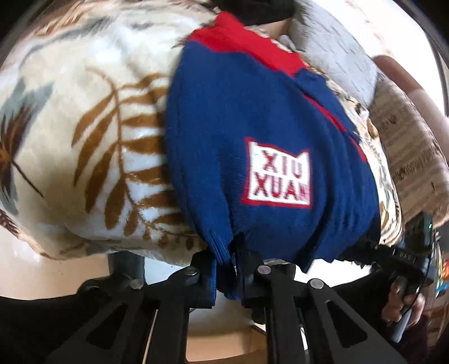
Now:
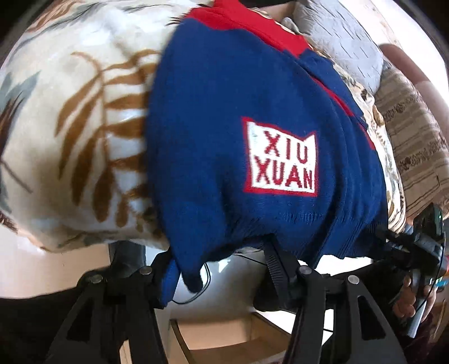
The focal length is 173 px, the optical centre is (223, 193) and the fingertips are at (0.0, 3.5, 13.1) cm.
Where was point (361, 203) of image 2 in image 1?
[353, 214]
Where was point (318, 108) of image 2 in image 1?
[311, 126]
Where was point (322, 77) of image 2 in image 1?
[316, 95]
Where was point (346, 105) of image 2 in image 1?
[338, 121]
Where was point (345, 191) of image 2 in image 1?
[336, 203]
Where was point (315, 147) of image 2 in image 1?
[309, 163]
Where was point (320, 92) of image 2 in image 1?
[313, 110]
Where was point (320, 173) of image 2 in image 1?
[314, 187]
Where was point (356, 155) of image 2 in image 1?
[348, 169]
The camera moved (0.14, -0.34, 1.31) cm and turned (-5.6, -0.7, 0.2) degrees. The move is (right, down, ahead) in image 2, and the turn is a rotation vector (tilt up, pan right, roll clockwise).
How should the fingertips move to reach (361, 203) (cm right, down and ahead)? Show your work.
Match in image 1: (353, 214)
Lens distortion: too large to triangulate
Estimated depth ≈ 15.3 cm
Right of the camera ≈ 16.0 cm
Down from the camera ≈ 1.3 cm
Offset = (right, down, depth) - fingertips = (16.0, 1.3, 15.3) - (0.0, 3.5, 13.1) = (16.0, -2.2, 2.2) cm
Between the fingers? no
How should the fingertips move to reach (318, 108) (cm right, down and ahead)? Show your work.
Match in image 1: (311, 126)
Lens distortion: too large to triangulate
Estimated depth ≈ 12.5 cm
Right of the camera ≈ 8.6 cm
Down from the camera ≈ -7.6 cm
Offset = (right, down, depth) - fingertips = (8.6, -7.6, 12.5) - (0.0, 3.5, 13.1) = (8.6, -11.1, -0.6) cm
Between the fingers? no
